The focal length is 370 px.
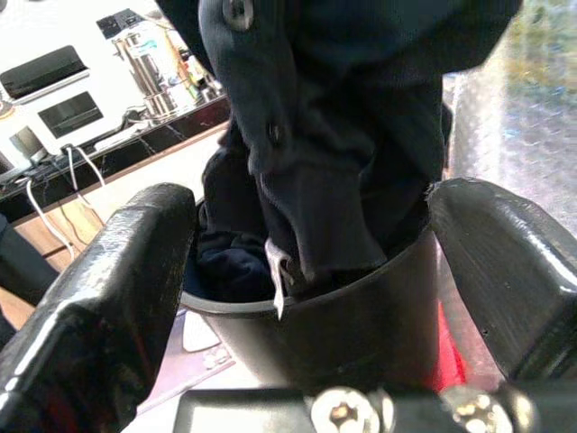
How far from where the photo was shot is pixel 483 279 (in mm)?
77

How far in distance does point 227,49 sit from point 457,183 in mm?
95

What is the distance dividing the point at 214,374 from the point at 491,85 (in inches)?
41.10

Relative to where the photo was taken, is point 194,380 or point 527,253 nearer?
point 527,253

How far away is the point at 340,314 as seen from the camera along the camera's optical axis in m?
0.27

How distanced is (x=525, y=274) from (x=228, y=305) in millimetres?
240

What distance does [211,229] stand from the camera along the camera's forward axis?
34.1 cm

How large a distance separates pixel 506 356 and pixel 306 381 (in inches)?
11.40

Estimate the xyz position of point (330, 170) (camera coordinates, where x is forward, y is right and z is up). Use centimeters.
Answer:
(19.6, 2.6, 2.0)

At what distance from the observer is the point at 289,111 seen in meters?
0.16

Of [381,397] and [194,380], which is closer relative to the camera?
[381,397]

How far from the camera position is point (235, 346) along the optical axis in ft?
1.06

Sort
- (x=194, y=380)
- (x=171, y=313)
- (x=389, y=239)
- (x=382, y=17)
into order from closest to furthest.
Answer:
1. (x=171, y=313)
2. (x=382, y=17)
3. (x=389, y=239)
4. (x=194, y=380)

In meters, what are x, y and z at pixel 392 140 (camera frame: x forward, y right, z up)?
(0.217, 0.066, 0.040)

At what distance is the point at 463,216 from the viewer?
0.276ft

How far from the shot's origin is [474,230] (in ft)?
0.26

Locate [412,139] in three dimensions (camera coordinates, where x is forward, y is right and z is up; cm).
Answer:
(21.3, 7.7, 4.0)

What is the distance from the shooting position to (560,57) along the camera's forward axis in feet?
0.54

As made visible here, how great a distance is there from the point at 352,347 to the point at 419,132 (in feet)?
0.61

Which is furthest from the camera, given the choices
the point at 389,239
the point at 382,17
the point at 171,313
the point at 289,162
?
the point at 389,239

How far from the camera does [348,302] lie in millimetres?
257

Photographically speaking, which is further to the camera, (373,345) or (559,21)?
(373,345)

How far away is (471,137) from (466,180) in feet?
0.59
